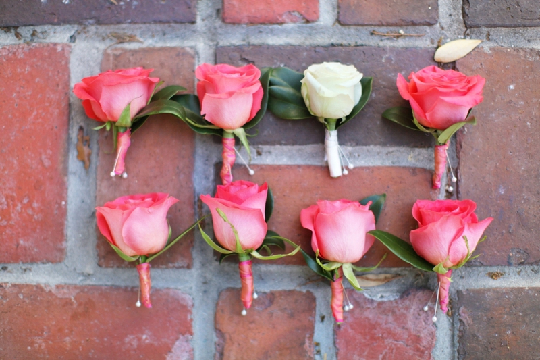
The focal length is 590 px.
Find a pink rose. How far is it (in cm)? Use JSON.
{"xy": [441, 95], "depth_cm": 46.5}
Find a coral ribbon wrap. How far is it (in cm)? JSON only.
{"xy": [337, 297], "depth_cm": 47.7}
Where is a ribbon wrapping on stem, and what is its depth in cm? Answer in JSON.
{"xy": [144, 284], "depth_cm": 47.9}
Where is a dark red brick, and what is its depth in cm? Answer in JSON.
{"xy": [358, 125], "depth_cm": 50.5}
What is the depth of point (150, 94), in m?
0.494
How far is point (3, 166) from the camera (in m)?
0.505
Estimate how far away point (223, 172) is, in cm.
48.9
